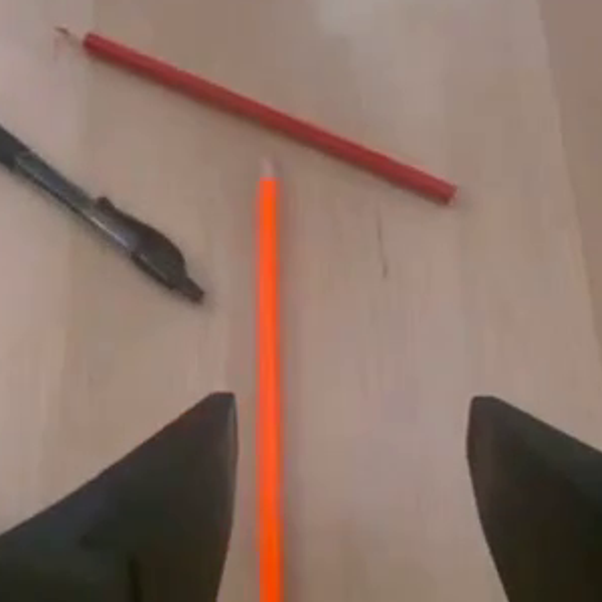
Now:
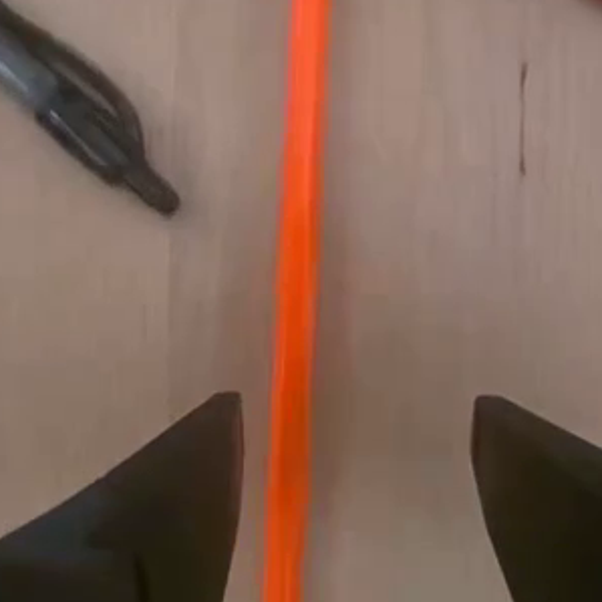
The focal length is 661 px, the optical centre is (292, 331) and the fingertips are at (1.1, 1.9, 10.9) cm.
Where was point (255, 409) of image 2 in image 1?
[245, 419]
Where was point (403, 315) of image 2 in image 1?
[331, 356]
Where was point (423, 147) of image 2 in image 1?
[333, 267]
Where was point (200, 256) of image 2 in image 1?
[215, 328]
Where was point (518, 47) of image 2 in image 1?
[375, 213]
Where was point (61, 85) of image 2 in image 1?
[145, 240]
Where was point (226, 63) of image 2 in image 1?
[226, 228]
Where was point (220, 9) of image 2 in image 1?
[222, 204]
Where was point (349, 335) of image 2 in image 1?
[303, 372]
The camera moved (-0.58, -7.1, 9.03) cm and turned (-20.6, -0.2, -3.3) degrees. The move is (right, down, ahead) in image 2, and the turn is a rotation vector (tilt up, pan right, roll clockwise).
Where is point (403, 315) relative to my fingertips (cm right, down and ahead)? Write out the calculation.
Match in image 1: (331, 356)
Lens distortion: small
Without the rotation = (331, 356) rotated by (20.6, 0.2, 3.3) degrees = (341, 113)
Parallax in y = 113 - 315 = -202 px
Pixels from centre = 113 - 331 = -218 px
Depth = (focal length * move down - pixels from centre * move ahead) / parallax = (661 * (-7.1) - (-218) * 9.03) / (-202) = (-4693.1 - (-1968.54)) / (-202) = -2724.56 / (-202) = 13.5 cm
Right of the camera = (x - centre x) * depth / focal length = (403 - 292) * 13.5 / 661 = 2.3 cm
Down from the camera = (y - centre y) * depth / focal length = (315 - 331) * 13.5 / 661 = -0.3 cm
From the fingertips = (right, down, depth) - fingertips = (2.3, -0.3, 13.5) - (1.1, 1.9, 10.9) = (1.2, -2.2, 2.6) cm
Between the fingers? no
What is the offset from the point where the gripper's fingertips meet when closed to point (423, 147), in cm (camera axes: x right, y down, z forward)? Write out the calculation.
Match in image 1: (333, 267)
Lens distortion: small
Without the rotation = (333, 267) rotated by (20.6, 0.2, 3.3) degrees = (351, 10)
Parallax in y = 10 - 147 = -137 px
Pixels from centre = 10 - 331 = -321 px
Depth = (focal length * move down - pixels from centre * move ahead) / parallax = (661 * (-7.1) - (-321) * 9.03) / (-137) = (-4693.1 - (-2898.63)) / (-137) = -1794.47 / (-137) = 13.1 cm
Right of the camera = (x - centre x) * depth / focal length = (423 - 292) * 13.1 / 661 = 2.6 cm
Down from the camera = (y - centre y) * depth / focal length = (147 - 331) * 13.1 / 661 = -3.6 cm
From the fingertips = (right, down, depth) - fingertips = (2.6, -3.6, 13.1) - (1.1, 1.9, 10.9) = (1.5, -5.5, 2.2) cm
Between the fingers? no
